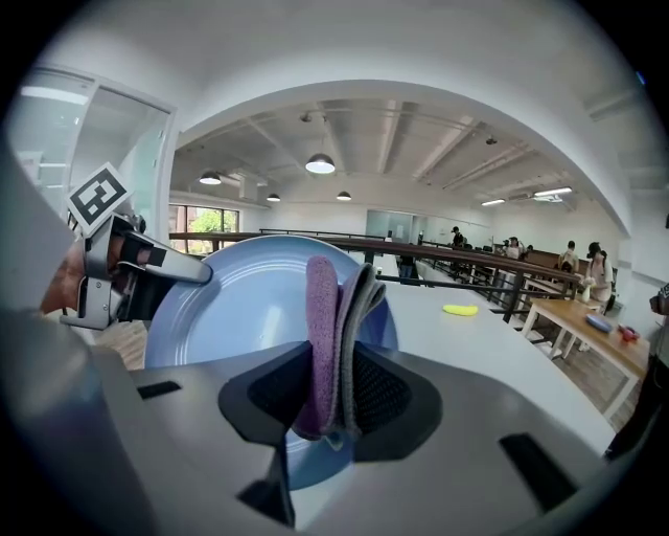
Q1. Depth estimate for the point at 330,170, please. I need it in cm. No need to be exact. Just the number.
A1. 263

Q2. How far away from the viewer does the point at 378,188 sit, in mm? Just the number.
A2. 6027

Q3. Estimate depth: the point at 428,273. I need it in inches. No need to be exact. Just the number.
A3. 181

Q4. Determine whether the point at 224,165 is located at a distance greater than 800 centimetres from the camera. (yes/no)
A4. No

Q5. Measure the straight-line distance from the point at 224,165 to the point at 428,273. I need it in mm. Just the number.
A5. 7495

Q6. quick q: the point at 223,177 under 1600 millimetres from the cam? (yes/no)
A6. No

